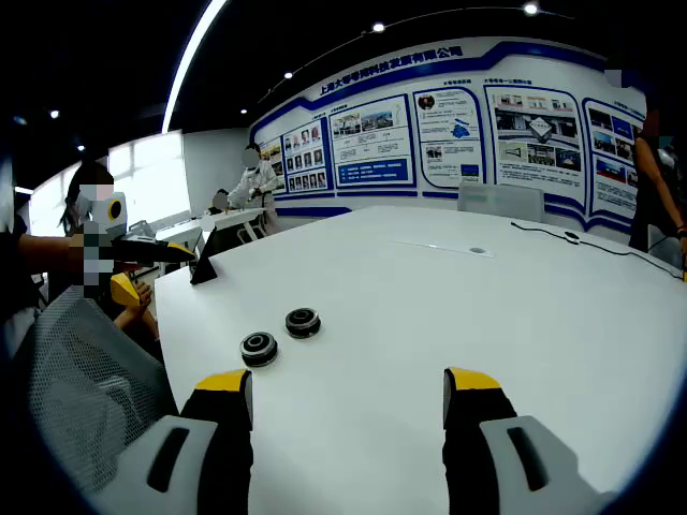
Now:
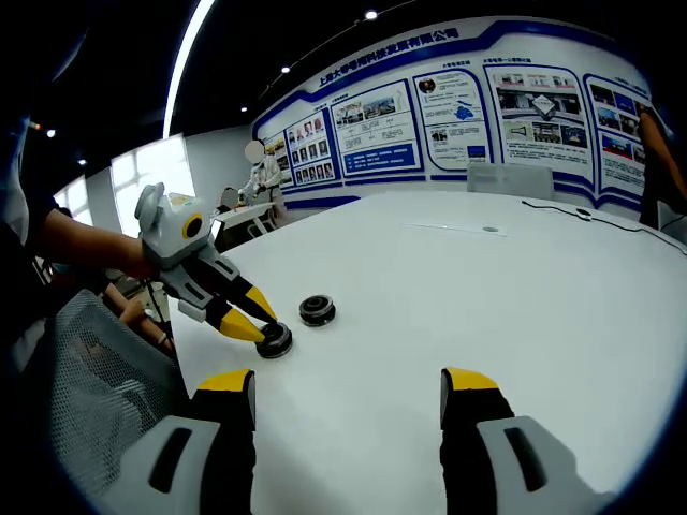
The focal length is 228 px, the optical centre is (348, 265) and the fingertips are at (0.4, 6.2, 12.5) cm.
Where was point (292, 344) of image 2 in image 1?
[277, 354]
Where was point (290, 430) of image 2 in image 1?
[278, 436]
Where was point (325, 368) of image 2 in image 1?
[310, 379]
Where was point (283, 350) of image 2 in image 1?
[269, 359]
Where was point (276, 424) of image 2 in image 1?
[264, 429]
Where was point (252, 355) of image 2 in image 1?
[238, 363]
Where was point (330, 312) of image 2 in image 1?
[315, 325]
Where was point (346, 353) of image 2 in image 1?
[330, 366]
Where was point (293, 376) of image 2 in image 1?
[279, 385]
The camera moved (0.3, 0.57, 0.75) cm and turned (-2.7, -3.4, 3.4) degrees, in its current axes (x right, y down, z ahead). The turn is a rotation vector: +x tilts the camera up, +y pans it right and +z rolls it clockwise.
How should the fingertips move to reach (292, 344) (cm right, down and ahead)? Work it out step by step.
Match in image 1: (277, 354)
Lens distortion: small
Corrected for the turn = (277, 354) rotated by (2.7, 3.4, -3.4) degrees = (298, 344)
Parallax in x = 298 - 292 = 6 px, too small to triangulate
Estimated depth: about 23.4 cm
Right of the camera: about -6.1 cm
Down from the camera: about 8.6 cm
Offset = (right, down, depth) - fingertips = (-6.1, 8.6, 23.4) - (0.4, 6.2, 12.5) = (-6.5, 2.4, 10.9) cm
Would closing now pinch that exact spot? no
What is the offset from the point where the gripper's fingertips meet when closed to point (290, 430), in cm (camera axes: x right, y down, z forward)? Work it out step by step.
Match in image 1: (278, 436)
Lens distortion: too large to triangulate
Estimated depth: about 13.8 cm
Right of the camera: about -4.5 cm
Down from the camera: about 12.8 cm
Offset = (right, down, depth) - fingertips = (-4.5, 12.8, 13.8) - (0.4, 6.2, 12.5) = (-4.9, 6.6, 1.3) cm
Would closing now pinch that exact spot? no
